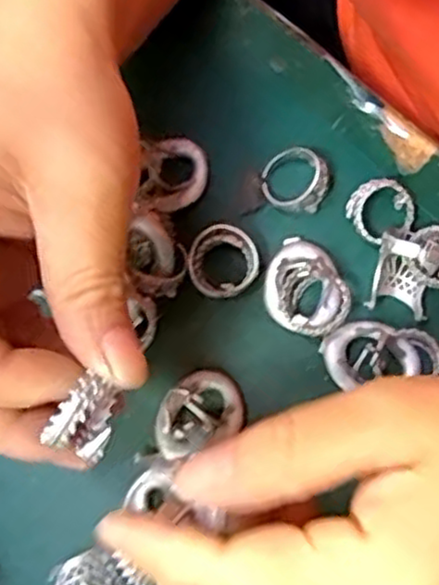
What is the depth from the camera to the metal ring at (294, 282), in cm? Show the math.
Edge pixels: (304, 239), (304, 336)
Physical size across the line of sight: about 3.7 cm
Apparent size = 336 - 239 = 97 px
Focal length: about 720 px
Depth = focal length * physical size / apparent size = 720 * 3.7 / 97 = 27.5 cm
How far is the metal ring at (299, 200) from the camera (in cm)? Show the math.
Edge pixels: (260, 179), (331, 179)
Physical size across the line of sight: about 2.8 cm
Apparent size = 331 - 260 = 71 px
Depth = focal length * physical size / apparent size = 720 * 2.8 / 71 = 28.4 cm
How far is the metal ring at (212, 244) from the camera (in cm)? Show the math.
Edge pixels: (223, 223), (223, 299)
Physical size across the line of sight: about 2.9 cm
Apparent size = 299 - 223 = 76 px
Depth = focal length * physical size / apparent size = 720 * 2.9 / 76 = 27.5 cm
